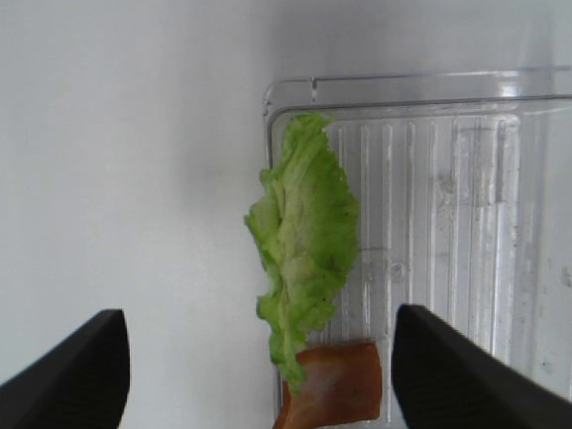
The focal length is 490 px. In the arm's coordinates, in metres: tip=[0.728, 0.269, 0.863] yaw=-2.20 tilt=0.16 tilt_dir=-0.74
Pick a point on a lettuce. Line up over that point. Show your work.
Lettuce: at (302, 224)
Spot straight below the gripper: (250, 222)
Error right in the image ≈ 0.024 m
Error up in the image ≈ 0.004 m
Image right, in the arm's axes = (cos(yaw), sin(yaw)) = (cos(-2.20), sin(-2.20)) = (-0.589, -0.808)
Image up, in the arm's axes = (-sin(yaw), cos(yaw)) = (0.808, -0.589)
Move = error right × image right + error up × image up = 0.024 × (-0.589, -0.808) + 0.004 × (0.808, -0.589) = (-0.011, -0.022) m
Goal = tip + move = (0.728, 0.269) + (-0.011, -0.022) = (0.717, 0.247) m
Distance to move = √((-0.011)² + (-0.022)²) = 0.025 m
Lined up before the move (within 0.02 m)? 0.025 ≥ 0.02, so no
